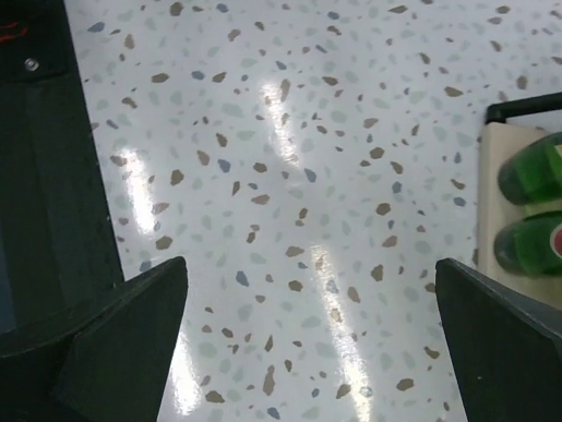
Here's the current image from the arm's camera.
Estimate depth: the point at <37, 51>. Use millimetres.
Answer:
About 528 mm from the camera.
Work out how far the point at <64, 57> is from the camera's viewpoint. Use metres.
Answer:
Depth: 0.530 m.
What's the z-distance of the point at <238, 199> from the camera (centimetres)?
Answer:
Its depth is about 50.9 cm.
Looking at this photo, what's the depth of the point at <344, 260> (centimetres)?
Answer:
The depth is 49.9 cm.
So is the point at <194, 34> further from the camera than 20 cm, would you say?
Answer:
yep
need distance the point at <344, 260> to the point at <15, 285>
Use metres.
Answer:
My estimate is 0.357 m.
